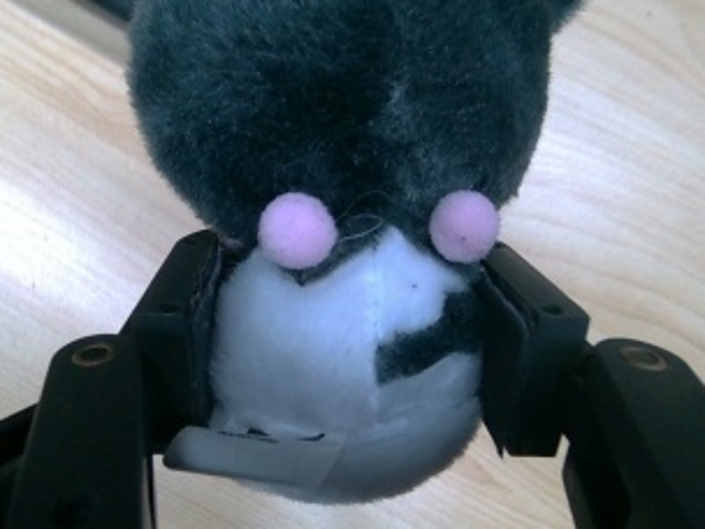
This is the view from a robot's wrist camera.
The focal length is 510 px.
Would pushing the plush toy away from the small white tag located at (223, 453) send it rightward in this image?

Yes.

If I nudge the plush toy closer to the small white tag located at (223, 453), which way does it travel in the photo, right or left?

Left.

